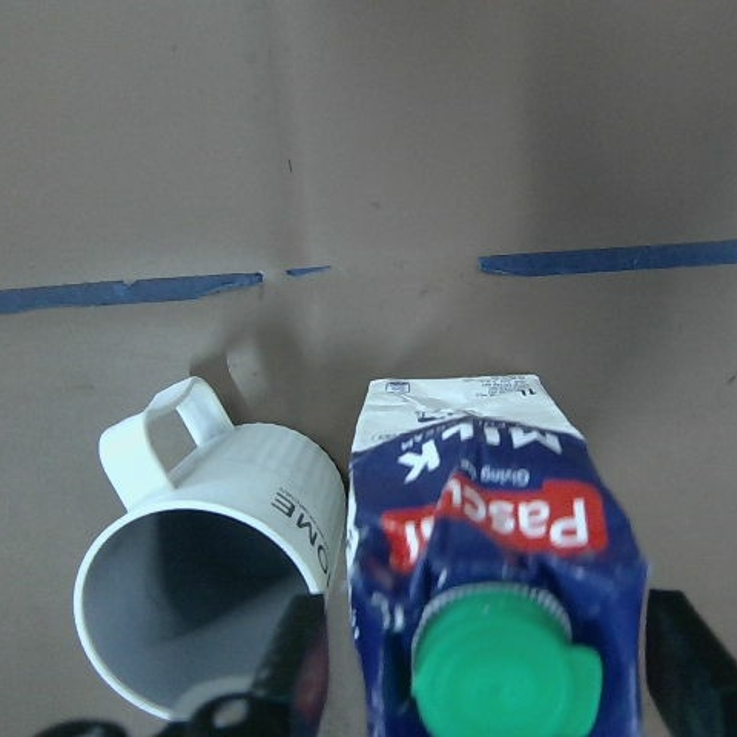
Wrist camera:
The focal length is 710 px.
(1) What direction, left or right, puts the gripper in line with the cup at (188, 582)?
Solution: left
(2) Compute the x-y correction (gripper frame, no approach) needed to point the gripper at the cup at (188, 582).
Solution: You'd move 4.5 in left and 1.8 in down.
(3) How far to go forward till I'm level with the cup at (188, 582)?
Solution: Close to 5.2 in.
